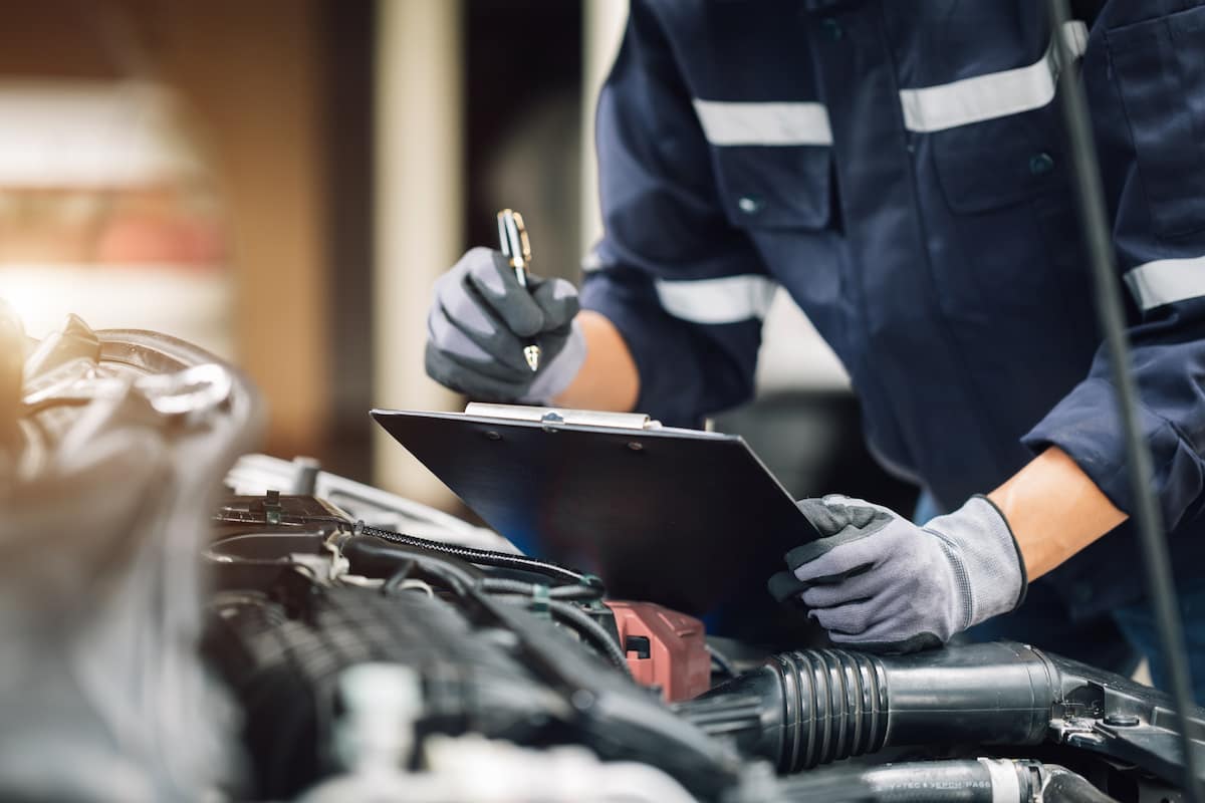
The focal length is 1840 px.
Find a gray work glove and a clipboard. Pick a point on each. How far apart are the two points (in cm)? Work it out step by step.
Gray work glove: pixel (903, 573), depth ≈ 114.0 cm
Clipboard: pixel (617, 497), depth ≈ 109.8 cm
Difference across the image ≈ 18.4 cm
Depth difference = 114.0 − 109.8 = 4.2 cm
Straight-line distance = √(difference across the image² + depth difference²) = √(18.4² + 4.2²) = 18.9 cm
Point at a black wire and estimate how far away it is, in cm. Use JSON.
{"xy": [463, 551], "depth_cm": 117.9}
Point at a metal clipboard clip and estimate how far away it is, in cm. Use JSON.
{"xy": [562, 417], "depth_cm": 107.6}
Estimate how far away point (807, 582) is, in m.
1.134
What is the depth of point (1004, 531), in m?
1.250
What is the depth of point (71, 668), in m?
0.779
